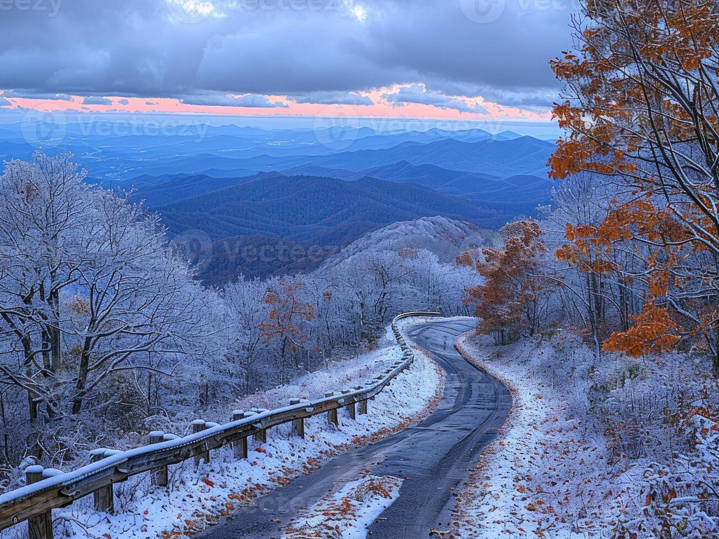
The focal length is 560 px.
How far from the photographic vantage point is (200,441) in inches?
325

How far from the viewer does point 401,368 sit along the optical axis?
2050cm

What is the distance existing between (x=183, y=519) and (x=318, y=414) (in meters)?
6.22

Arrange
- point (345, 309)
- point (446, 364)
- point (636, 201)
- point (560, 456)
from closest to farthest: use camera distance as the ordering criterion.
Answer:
1. point (636, 201)
2. point (560, 456)
3. point (446, 364)
4. point (345, 309)

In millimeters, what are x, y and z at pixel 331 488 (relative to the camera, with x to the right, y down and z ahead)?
(-435, 3410, 8709)

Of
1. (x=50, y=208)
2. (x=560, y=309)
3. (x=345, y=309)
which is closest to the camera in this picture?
(x=50, y=208)

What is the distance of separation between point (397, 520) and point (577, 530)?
7.40 feet

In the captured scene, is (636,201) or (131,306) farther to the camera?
(131,306)

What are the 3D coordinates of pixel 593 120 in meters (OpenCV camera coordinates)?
(3.40, -2.17, 8.01)

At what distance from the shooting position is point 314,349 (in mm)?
72177

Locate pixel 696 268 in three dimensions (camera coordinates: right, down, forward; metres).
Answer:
(6.07, -0.01, 9.90)

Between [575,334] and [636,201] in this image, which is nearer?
[636,201]

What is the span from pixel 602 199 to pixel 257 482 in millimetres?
11424

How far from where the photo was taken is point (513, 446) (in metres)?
11.9

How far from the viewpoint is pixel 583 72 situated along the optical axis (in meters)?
8.03

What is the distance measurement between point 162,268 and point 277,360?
50987mm

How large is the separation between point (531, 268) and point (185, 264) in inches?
747

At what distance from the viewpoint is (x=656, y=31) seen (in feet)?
23.0

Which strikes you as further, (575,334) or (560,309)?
(560,309)

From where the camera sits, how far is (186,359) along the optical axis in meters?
22.6

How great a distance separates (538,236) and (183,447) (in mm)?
26639

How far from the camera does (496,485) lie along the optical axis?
909 centimetres

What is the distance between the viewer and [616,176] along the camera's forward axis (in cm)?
911
